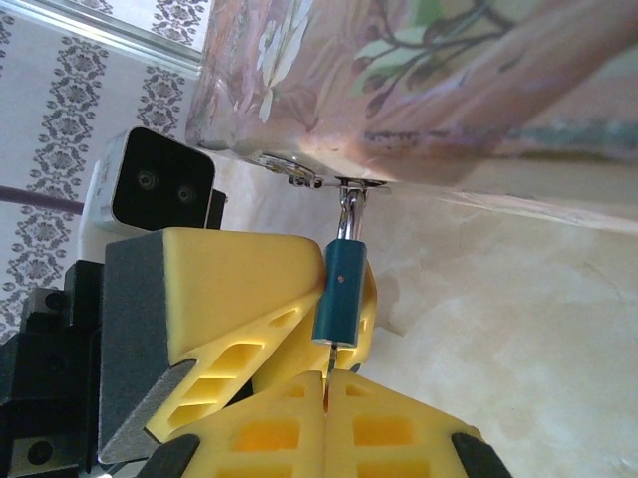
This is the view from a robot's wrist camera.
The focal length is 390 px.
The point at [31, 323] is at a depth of 0.123 metres.
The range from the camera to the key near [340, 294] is 0.094 metres.
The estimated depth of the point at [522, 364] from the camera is 0.115 metres.
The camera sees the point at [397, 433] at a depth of 0.072 metres.
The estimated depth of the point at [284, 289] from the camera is 0.091 metres.
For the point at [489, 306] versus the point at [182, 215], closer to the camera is the point at [489, 306].
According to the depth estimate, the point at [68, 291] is 0.128 metres from the camera.
